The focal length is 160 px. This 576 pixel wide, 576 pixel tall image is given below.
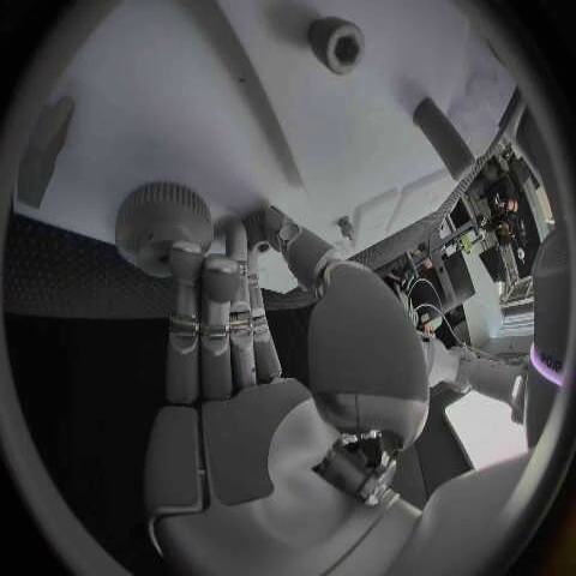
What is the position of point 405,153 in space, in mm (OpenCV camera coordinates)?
(100, -89, 93)

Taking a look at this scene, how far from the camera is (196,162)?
0.064 metres

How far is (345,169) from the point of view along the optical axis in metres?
0.100

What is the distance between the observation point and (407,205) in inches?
6.70

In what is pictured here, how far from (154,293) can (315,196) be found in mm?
187

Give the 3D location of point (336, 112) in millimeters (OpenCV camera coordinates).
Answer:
(27, -71, 61)

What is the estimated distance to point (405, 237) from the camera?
337mm

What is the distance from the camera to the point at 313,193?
4.45 inches

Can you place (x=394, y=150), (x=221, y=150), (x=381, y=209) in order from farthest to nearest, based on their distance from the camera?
(x=381, y=209)
(x=394, y=150)
(x=221, y=150)

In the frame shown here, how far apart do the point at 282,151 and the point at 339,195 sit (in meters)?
0.068

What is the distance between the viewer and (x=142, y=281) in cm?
12.4

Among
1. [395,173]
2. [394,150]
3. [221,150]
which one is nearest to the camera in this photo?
[221,150]

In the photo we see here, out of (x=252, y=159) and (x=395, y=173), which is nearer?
(x=252, y=159)

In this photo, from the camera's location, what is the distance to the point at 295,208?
126 millimetres

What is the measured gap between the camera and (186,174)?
6.6cm

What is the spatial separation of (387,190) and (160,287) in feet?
0.841

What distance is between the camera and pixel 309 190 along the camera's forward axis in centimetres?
10.8

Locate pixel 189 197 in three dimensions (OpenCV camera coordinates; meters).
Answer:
(-0.050, -0.039, 0.073)

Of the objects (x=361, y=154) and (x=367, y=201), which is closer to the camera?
(x=361, y=154)

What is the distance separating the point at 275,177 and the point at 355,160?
5.8 centimetres

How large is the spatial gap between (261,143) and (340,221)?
12.1 cm

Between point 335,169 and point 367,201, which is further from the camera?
point 367,201
